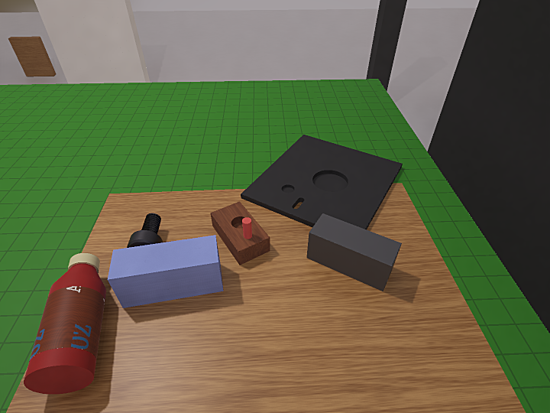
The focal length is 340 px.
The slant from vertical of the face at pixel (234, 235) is 90°.
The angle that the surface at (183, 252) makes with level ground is 0°.
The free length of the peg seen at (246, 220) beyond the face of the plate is 26 mm.
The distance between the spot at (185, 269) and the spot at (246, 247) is 79 mm.
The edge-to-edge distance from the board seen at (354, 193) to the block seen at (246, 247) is 29 mm.
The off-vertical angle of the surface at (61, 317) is 85°.
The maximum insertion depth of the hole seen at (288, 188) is 5 mm.
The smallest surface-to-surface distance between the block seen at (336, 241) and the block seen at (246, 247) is 46 mm.
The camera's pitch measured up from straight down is 48°.
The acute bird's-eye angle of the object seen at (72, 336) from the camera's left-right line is 76°.
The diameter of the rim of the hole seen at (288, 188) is 19 mm.
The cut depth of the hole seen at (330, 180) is 7 mm.
